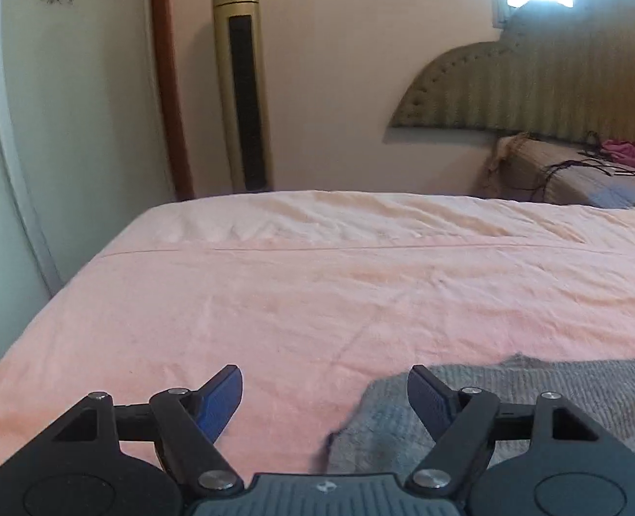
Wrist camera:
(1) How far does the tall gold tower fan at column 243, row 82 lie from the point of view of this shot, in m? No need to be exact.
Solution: Roughly 0.90 meters from the viewpoint.
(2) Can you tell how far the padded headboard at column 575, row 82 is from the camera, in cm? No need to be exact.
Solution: Around 98 centimeters.
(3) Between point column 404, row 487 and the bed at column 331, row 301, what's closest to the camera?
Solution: Point column 404, row 487, it seems.
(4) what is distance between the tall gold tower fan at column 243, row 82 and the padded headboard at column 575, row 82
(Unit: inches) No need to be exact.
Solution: Approximately 45 inches.
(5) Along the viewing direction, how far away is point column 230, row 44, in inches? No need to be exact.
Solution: Looks like 33 inches.
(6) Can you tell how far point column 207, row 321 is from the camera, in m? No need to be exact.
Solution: About 0.27 meters from the camera.
